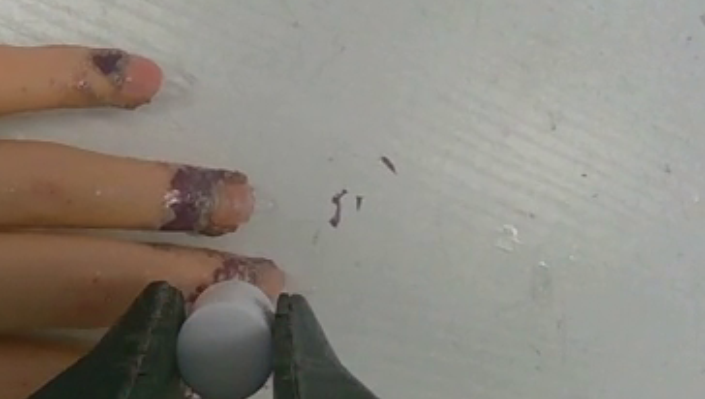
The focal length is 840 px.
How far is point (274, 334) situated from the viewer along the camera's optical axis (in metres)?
0.121

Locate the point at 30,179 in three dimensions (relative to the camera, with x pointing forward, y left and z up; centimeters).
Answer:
(14.2, 5.7, 0.4)

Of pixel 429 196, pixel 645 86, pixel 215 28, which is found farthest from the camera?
pixel 645 86

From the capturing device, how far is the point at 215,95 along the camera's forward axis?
0.179m

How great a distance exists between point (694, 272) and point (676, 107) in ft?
0.154

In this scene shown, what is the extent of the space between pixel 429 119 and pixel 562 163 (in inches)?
1.62

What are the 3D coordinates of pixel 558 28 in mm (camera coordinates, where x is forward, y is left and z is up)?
(216, -51, 43)

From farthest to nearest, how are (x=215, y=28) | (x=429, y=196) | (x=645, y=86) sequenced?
(x=645, y=86) → (x=429, y=196) → (x=215, y=28)

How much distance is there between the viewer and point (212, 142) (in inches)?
7.10

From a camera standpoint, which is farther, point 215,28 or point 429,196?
point 429,196

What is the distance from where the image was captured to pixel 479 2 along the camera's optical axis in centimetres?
20.5

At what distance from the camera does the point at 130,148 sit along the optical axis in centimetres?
17.2

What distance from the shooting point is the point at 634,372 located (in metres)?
0.241

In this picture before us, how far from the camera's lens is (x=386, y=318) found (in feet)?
0.670

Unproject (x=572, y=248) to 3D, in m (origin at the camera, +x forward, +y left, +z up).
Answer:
(0.226, -0.056, -0.013)

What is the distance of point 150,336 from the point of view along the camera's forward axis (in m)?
0.112

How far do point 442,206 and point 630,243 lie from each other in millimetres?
60

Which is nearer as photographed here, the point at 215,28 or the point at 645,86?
the point at 215,28

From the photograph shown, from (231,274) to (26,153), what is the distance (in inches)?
1.96

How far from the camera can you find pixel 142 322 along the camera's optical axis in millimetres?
119

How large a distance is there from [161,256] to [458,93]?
84 mm

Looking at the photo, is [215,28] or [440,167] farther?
[440,167]

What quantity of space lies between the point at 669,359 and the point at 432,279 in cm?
8.2
